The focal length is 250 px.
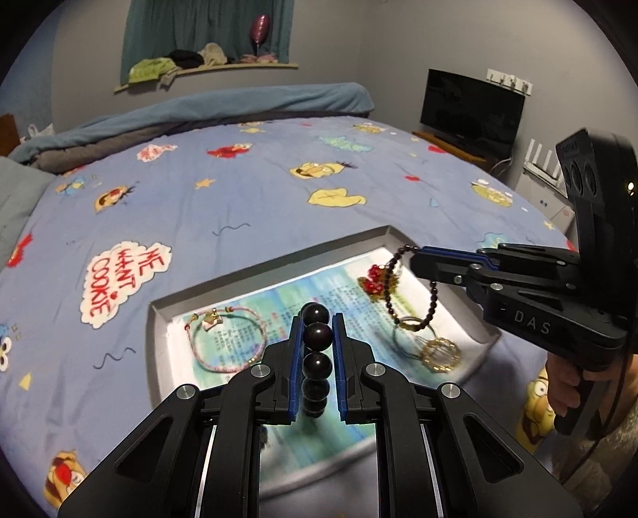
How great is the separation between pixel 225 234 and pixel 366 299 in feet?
0.69

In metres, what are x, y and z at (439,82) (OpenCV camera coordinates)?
(0.799, -1.202, 1.151)

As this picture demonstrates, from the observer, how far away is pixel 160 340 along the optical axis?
0.630 ft

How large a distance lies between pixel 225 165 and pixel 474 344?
0.59 meters

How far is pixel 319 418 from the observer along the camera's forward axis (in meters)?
0.17

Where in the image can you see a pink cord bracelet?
(228, 339)

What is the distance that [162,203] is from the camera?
1.269 feet

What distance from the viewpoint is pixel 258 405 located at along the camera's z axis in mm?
66

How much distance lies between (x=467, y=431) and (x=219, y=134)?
0.95m

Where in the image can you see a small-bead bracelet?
(411, 287)

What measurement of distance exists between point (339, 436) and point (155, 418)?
5.97 inches

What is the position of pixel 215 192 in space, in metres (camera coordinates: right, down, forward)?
(-0.195, -0.133, 0.420)

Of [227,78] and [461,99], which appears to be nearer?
[461,99]

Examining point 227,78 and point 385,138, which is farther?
point 227,78

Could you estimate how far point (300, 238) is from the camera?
32.9 cm

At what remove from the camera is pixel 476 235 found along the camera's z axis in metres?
0.36

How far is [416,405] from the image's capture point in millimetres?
65

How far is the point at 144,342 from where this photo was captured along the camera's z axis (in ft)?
0.55

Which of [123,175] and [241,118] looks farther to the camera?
[241,118]
